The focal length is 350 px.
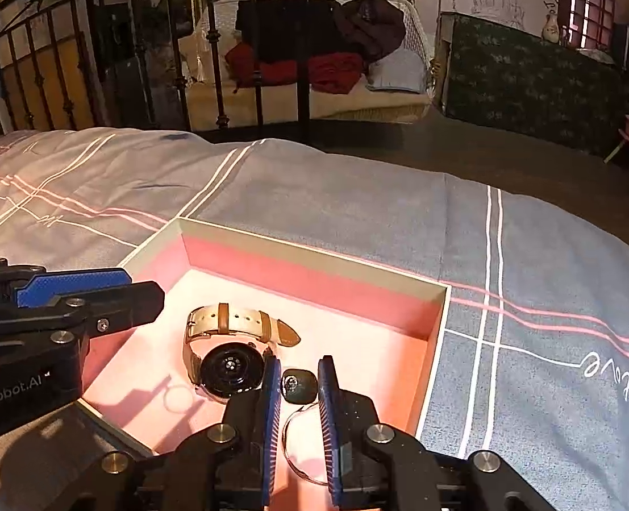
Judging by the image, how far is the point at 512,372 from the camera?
0.651 feet

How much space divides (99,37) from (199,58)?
749 mm

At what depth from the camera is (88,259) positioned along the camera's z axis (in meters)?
0.299

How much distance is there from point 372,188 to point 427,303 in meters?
0.198

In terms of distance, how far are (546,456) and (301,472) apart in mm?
147

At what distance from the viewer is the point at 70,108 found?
0.899m

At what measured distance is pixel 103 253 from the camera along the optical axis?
0.308 metres

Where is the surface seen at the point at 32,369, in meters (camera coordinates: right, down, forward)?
(-0.065, 0.026, 0.058)

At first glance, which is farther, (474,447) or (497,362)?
(497,362)

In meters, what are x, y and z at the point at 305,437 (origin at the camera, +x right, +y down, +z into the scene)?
(-0.004, 0.099, 0.172)

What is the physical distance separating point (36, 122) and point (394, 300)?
1393mm

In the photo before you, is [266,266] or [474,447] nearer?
[474,447]

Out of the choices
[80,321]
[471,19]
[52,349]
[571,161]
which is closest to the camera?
[52,349]

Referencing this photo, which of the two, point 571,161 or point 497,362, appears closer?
point 497,362

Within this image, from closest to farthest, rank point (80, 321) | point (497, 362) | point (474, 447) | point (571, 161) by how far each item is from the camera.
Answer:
point (80, 321)
point (474, 447)
point (497, 362)
point (571, 161)

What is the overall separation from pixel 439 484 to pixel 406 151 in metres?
1.789

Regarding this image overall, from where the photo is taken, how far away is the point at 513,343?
21.6 cm

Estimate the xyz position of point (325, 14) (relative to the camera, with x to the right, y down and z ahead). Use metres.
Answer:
(0.064, -1.103, 1.323)

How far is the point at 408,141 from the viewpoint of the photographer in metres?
1.805

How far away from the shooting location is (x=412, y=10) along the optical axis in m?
1.469

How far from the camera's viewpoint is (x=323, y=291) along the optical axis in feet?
0.773

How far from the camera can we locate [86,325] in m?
0.094

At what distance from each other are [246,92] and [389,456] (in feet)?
4.747
